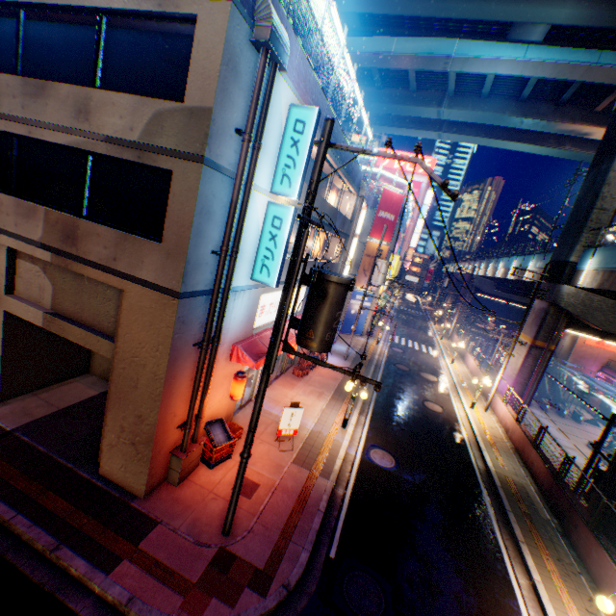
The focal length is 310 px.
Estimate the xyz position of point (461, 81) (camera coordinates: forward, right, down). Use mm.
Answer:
(27688, 13800, -20376)

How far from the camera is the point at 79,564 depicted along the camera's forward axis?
21.4 feet

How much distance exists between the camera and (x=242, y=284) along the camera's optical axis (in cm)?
970

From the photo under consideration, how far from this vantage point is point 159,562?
22.7ft

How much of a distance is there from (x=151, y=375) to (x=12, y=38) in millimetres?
10177

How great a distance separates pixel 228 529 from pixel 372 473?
6.14 metres

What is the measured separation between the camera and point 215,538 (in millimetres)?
7770

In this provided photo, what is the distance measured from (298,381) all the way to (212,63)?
14.6 m

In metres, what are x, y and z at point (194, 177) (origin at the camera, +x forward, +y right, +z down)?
(6.61, -2.43, -2.80)

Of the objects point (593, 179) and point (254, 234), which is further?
point (593, 179)

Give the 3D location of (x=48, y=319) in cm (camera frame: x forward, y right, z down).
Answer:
(899, -757, 32)

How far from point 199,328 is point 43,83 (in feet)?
23.3

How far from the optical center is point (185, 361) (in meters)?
8.12

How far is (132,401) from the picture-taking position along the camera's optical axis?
7992 mm

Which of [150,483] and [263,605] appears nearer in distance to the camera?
[263,605]

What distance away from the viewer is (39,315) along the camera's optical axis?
9.09 metres

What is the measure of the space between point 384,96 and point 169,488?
37.7 m

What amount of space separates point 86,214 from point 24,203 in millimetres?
2018

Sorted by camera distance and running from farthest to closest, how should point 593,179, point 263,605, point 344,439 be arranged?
point 593,179 > point 344,439 > point 263,605

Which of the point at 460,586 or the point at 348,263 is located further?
the point at 348,263

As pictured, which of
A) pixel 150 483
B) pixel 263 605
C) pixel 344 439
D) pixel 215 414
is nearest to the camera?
pixel 263 605

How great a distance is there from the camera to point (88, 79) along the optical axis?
796 cm

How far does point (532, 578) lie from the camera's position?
9.06 meters
